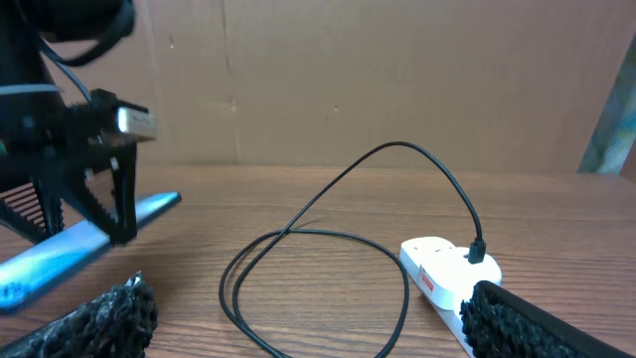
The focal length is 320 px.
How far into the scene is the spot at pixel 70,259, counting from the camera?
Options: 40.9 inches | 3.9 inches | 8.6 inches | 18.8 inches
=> 8.6 inches
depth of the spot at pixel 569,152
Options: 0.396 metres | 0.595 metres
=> 0.595 metres
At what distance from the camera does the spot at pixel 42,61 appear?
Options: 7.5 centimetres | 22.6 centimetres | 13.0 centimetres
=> 22.6 centimetres
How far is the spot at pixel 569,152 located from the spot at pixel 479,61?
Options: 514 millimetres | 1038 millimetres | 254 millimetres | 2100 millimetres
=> 254 millimetres
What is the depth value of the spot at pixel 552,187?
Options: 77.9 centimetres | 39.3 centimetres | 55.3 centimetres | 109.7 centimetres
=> 55.3 centimetres
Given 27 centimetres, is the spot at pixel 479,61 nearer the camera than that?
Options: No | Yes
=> No
